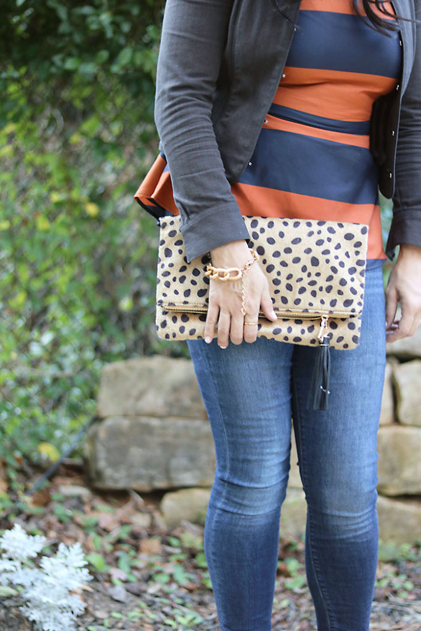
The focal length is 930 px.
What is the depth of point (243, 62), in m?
1.271
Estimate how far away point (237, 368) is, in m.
1.323
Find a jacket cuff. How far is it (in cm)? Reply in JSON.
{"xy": [212, 230], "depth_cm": 125.0}
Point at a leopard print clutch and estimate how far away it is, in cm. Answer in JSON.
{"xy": [290, 273], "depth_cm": 130.9}
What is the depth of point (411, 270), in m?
1.417
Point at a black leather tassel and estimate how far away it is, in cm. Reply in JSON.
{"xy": [321, 376], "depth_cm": 131.4}
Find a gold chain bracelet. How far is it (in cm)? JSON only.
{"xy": [233, 276], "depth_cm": 125.4}
